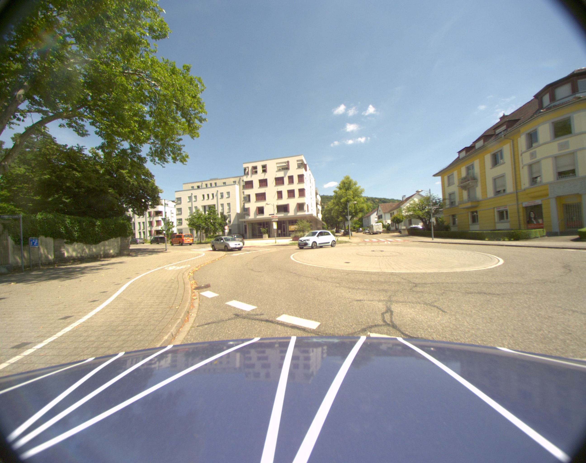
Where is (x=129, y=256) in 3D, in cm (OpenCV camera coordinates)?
(-1446, 197, 1810)

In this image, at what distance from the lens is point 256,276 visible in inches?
315

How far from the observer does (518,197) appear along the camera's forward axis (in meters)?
21.4

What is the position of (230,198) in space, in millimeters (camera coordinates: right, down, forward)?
(-16094, -8869, 52024)

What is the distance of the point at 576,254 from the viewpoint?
983cm

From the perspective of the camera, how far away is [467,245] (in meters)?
16.2

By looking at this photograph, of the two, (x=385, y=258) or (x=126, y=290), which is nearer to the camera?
(x=126, y=290)

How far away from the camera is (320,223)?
2656 inches

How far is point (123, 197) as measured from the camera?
866 inches

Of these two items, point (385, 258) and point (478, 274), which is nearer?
point (478, 274)

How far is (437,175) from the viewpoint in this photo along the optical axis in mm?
36199

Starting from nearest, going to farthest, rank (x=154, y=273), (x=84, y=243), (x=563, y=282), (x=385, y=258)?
(x=563, y=282), (x=154, y=273), (x=385, y=258), (x=84, y=243)

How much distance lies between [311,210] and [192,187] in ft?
110

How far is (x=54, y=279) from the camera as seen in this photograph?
899cm

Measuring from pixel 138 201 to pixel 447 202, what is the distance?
45168mm

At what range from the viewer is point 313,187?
5634cm

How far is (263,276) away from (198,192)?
53.5 metres

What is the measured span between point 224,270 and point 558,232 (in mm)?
27576

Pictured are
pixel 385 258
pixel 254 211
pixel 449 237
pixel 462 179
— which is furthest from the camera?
pixel 254 211

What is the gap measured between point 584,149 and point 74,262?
1578 inches

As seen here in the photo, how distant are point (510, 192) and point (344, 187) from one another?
2579 centimetres

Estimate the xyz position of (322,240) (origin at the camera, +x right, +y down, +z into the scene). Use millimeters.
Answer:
(2388, 599, 17453)

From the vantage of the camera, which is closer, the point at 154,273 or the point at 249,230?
the point at 154,273
